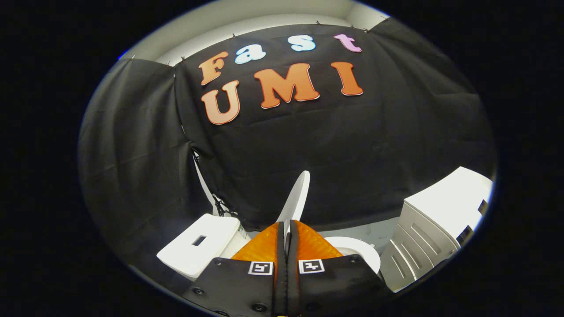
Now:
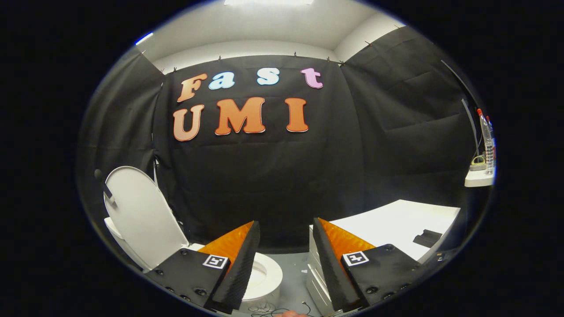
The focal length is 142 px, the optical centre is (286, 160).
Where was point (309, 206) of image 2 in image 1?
[374, 173]
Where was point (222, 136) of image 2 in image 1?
[270, 109]
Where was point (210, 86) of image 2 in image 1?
[237, 61]
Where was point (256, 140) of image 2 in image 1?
[311, 108]
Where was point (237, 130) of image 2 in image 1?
[287, 100]
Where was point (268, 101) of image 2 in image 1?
[313, 66]
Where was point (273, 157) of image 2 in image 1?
[335, 125]
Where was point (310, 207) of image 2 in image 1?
[374, 174]
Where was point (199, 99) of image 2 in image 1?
[228, 76]
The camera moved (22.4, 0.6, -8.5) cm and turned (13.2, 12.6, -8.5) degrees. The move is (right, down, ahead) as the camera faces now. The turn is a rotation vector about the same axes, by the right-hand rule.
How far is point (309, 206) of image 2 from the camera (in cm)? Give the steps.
In image 1: (374, 173)
Lens distortion: too large to triangulate
Estimated depth ≈ 100.5 cm
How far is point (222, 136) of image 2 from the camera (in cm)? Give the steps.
In image 1: (270, 109)
Lens distortion: too large to triangulate
Estimated depth ≈ 95.5 cm
